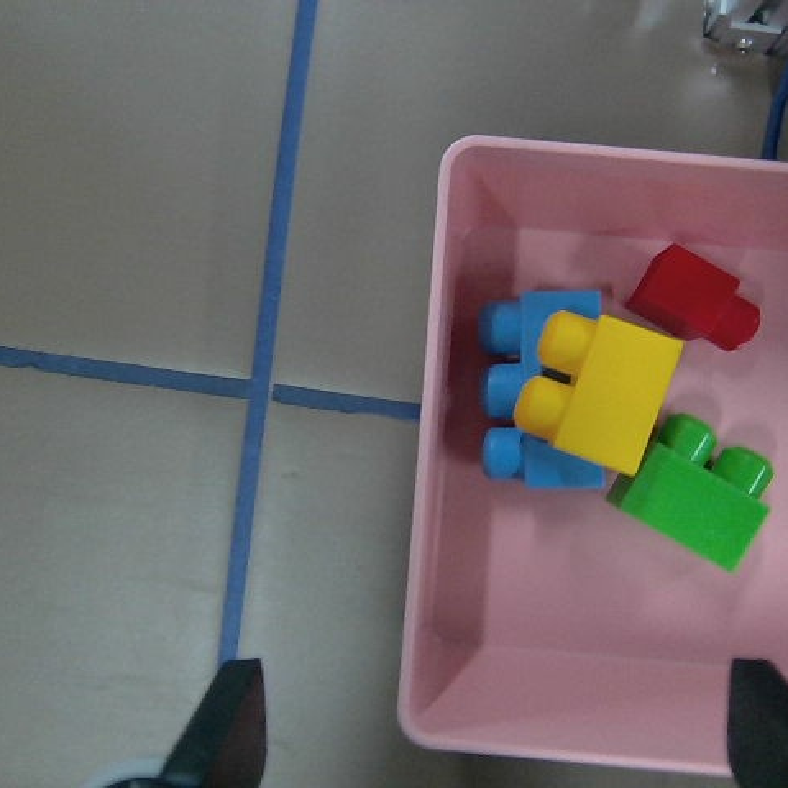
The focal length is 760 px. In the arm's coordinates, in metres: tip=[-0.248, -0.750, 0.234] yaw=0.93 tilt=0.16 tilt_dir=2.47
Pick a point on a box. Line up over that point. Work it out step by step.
Box: at (572, 636)
Where the gripper would land: (469, 526)
Error right in the image ≈ 0.052 m
Error up in the image ≈ -0.058 m
Image right, in the arm's axes = (cos(yaw), sin(yaw)) = (cos(0.93), sin(0.93)) = (0.598, 0.802)
Image up, in the arm's axes = (-sin(yaw), cos(yaw)) = (-0.802, 0.598)
Move = error right × image right + error up × image up = 0.052 × (0.598, 0.802) + (-0.058) × (-0.802, 0.598) = (0.078, 0.007) m
New position = tip + move = (-0.248, -0.750) + (0.078, 0.007) = (-0.170, -0.743) m
Length of the move = √(0.078² + 0.007²) = 0.078 m
Already lined up (within 0.02 m)? 0.078 ≥ 0.02, so no
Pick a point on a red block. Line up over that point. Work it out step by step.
Red block: at (685, 294)
Where the gripper would land: (469, 526)
Error right in the image ≈ 0.104 m
Error up in the image ≈ 0.114 m
Image right, in the arm's axes = (cos(yaw), sin(yaw)) = (cos(0.93), sin(0.93)) = (0.598, 0.802)
Image up, in the arm's axes = (-sin(yaw), cos(yaw)) = (-0.802, 0.598)
Move = error right × image right + error up × image up = 0.104 × (0.598, 0.802) + 0.114 × (-0.802, 0.598) = (-0.029, 0.152) m
New position = tip + move = (-0.248, -0.750) + (-0.029, 0.152) = (-0.277, -0.598) m
Length of the move = √((-0.029)² + 0.152²) = 0.155 m
Already lined up (within 0.02 m)? 0.155 ≥ 0.02, so no
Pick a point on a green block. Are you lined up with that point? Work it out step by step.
Green block: at (703, 501)
Where the gripper would land: (469, 526)
Error right in the image ≈ 0.109 m
Error up in the image ≈ 0.015 m
Image right, in the arm's axes = (cos(yaw), sin(yaw)) = (cos(0.93), sin(0.93)) = (0.598, 0.802)
Image up, in the arm's axes = (-sin(yaw), cos(yaw)) = (-0.802, 0.598)
Move = error right × image right + error up × image up = 0.109 × (0.598, 0.802) + 0.015 × (-0.802, 0.598) = (0.053, 0.096) m
New position = tip + move = (-0.248, -0.750) + (0.053, 0.096) = (-0.195, -0.654) m
Length of the move = √(0.053² + 0.096²) = 0.110 m
Lined up (within 0.02 m)? 0.110 ≥ 0.02, so no
